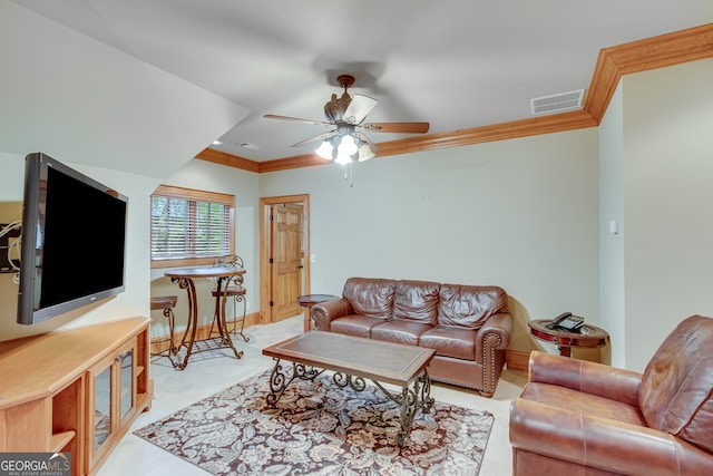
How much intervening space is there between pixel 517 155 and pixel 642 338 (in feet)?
7.00

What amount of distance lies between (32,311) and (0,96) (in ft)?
4.25

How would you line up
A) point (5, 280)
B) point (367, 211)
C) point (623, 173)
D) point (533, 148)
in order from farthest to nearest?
point (367, 211) → point (533, 148) → point (623, 173) → point (5, 280)

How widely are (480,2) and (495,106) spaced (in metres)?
1.55

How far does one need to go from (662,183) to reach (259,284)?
5023 mm

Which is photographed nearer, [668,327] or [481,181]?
[668,327]

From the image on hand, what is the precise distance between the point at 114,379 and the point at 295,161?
3.77m

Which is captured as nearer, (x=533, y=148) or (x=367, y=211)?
(x=533, y=148)

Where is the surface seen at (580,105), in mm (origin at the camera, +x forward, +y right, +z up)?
(3117, 2134, 1260)

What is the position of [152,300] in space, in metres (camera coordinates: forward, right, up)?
(3.56, -2.22, -0.68)

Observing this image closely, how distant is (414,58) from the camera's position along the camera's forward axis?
2334 millimetres

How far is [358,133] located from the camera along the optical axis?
2.80 meters

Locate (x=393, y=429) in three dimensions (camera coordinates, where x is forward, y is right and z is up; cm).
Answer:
(240, 27, -141)

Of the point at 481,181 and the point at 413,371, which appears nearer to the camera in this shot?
the point at 413,371

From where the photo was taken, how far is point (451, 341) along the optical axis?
3115mm

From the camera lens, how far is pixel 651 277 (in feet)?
7.24

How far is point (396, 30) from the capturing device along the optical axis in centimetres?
203

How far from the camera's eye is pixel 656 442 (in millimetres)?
1293

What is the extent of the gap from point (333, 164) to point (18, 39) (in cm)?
347

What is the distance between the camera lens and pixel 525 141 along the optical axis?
3594mm

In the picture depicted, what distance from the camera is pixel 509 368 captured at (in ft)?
11.8

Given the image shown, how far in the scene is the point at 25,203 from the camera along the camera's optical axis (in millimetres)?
1488

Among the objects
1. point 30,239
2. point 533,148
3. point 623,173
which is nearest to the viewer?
point 30,239
